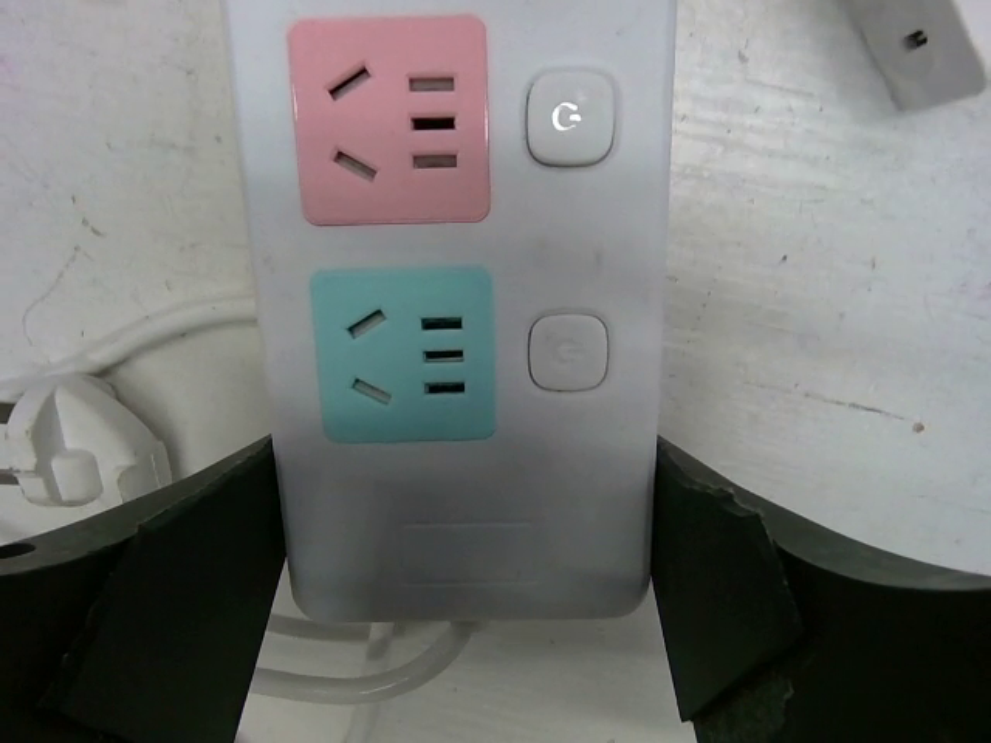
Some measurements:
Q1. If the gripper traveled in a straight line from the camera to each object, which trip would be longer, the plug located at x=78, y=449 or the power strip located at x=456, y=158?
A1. The plug.

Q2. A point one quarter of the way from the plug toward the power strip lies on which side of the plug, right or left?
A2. Right.

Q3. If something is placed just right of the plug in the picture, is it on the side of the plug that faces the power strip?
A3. Yes.

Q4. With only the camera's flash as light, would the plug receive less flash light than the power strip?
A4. Yes.

